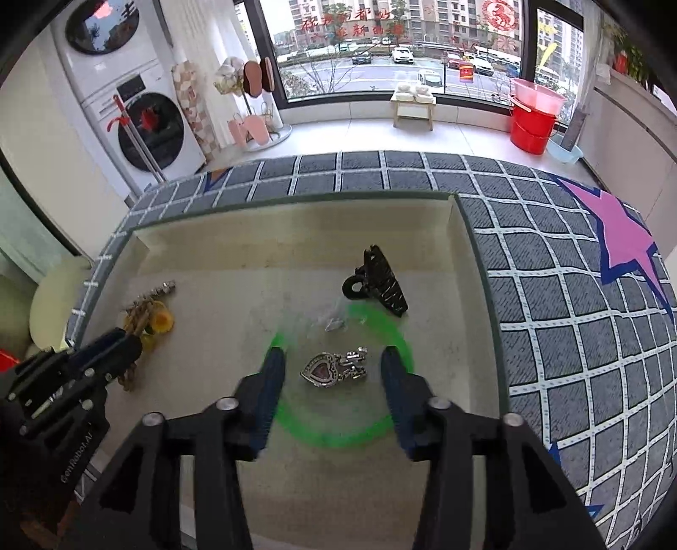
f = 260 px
camera depth of the surface at (x=431, y=400):
0.07 metres
camera depth of the surface at (x=401, y=430):
0.07 metres
camera depth of the surface at (x=301, y=490):
0.10 metres
camera depth of the surface at (x=417, y=169):
0.22 metres
camera depth of the surface at (x=516, y=409):
0.10 metres
camera depth of the surface at (x=438, y=120):
1.36 metres
depth to the surface at (x=231, y=354):
0.15 metres
